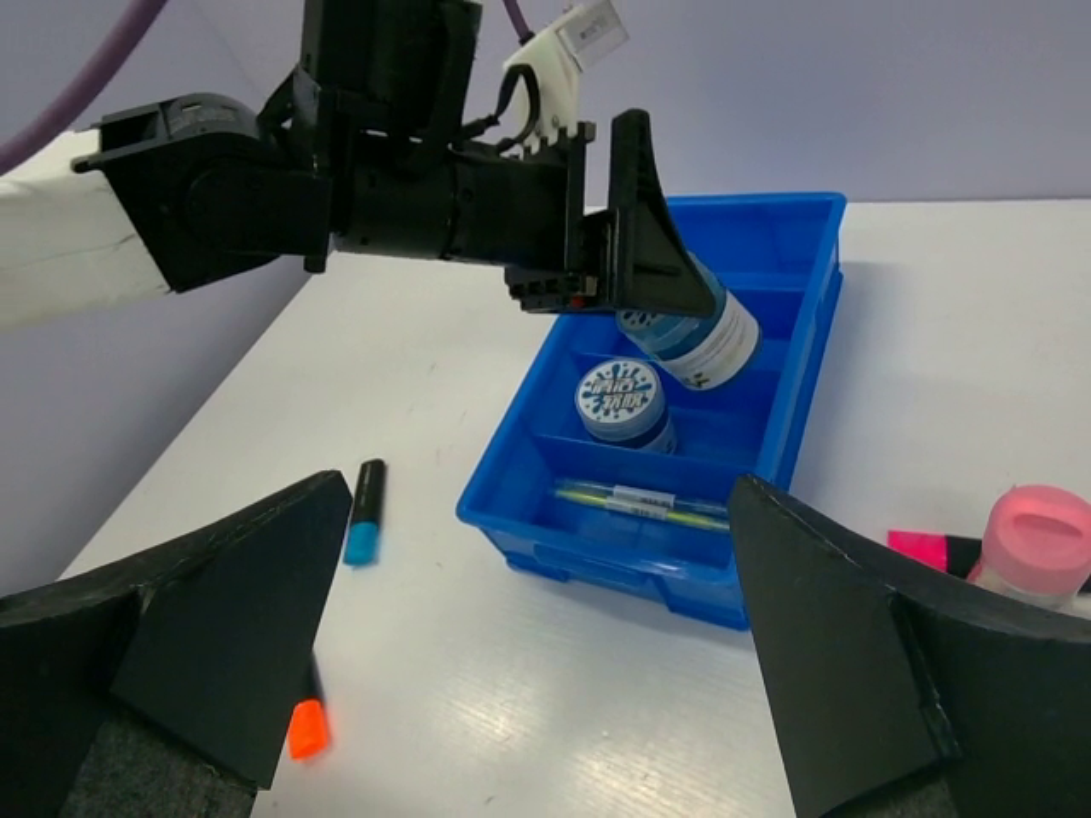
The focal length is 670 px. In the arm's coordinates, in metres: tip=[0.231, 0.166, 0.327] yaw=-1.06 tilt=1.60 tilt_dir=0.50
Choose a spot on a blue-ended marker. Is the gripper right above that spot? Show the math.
Blue-ended marker: pixel (362, 546)
Going straight down, the gripper lands at: (750, 793)
Error right in the picture ≈ -0.282 m
Error up in the picture ≈ 0.196 m
Picture right, in the arm's axes = (cos(yaw), sin(yaw)) = (cos(-1.06), sin(-1.06)) = (0.489, -0.872)
Picture up, in the arm's axes = (-sin(yaw), cos(yaw)) = (0.872, 0.489)
Move = error right × picture right + error up × picture up = -0.282 × (0.489, -0.872) + 0.196 × (0.872, 0.489) = (0.033, 0.342) m
Goal = tip + move = (0.231, 0.166) + (0.033, 0.342) = (0.264, 0.508) m
Distance to move = √(0.033² + 0.342²) = 0.344 m
Lined up (within 0.02 m)? 0.344 ≥ 0.02, so no
